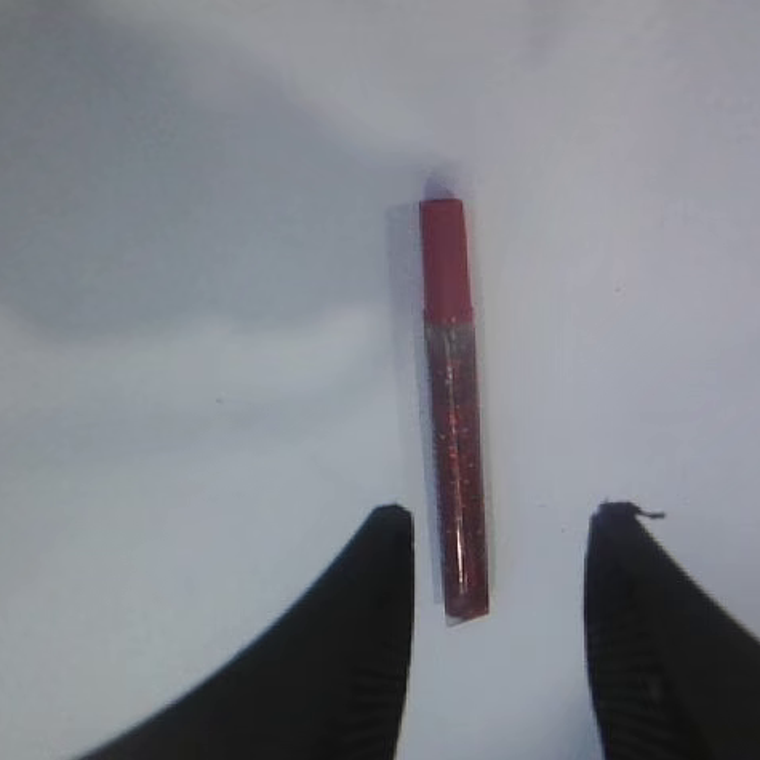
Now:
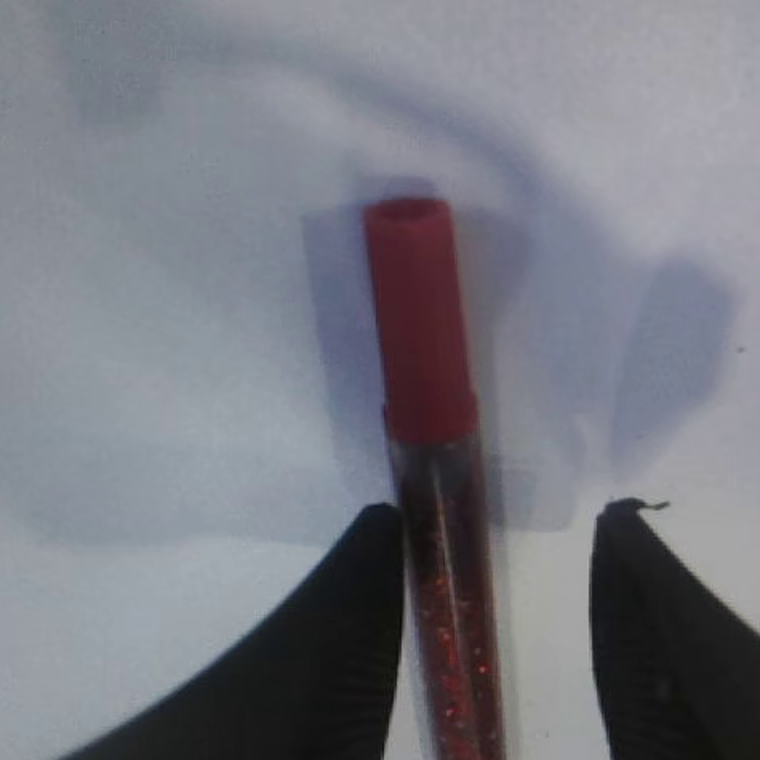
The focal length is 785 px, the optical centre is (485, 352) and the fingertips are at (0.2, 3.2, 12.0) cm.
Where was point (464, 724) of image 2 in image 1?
[460, 516]
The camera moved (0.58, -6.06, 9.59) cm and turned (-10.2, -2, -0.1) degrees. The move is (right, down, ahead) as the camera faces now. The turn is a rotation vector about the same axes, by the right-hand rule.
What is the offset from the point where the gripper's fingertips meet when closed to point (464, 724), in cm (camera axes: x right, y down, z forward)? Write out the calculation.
Match in image 1: (460, 516)
Lens distortion: small
Without the rotation = (460, 516) rotated by (10.2, 2, 0.1) degrees = (488, 374)
Parallax in y = 374 - 724 = -350 px
Pixels from centre = 374 - 352 = 22 px
Depth = (focal length * move down - pixels from centre * move ahead) / parallax = (785 * (-6.06) - 22 * 9.59) / (-350) = (-4757.1 - 210.98) / (-350) = -4968.08 / (-350) = 14.2 cm
Right of the camera = (x - centre x) * depth / focal length = (464 - 485) * 14.2 / 785 = -0.4 cm
Down from the camera = (y - centre y) * depth / focal length = (724 - 352) * 14.2 / 785 = 6.7 cm
Offset = (right, down, depth) - fingertips = (-0.4, 6.7, 14.2) - (0.2, 3.2, 12.0) = (-0.6, 3.5, 2.2) cm
Would closing now pinch that exact spot? no
